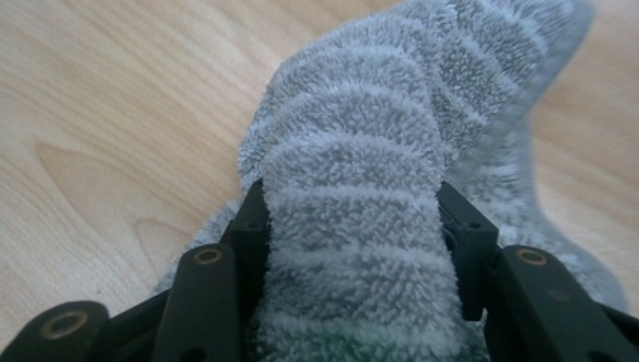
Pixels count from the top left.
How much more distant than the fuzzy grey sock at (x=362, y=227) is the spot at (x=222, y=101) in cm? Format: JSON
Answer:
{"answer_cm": 6.6}
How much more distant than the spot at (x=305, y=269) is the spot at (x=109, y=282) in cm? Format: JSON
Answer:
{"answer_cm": 5.5}
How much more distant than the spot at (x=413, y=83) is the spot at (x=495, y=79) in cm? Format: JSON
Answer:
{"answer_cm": 2.0}
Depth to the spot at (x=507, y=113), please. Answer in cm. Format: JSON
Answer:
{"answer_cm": 10.6}
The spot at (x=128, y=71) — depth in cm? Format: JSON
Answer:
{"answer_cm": 14.1}
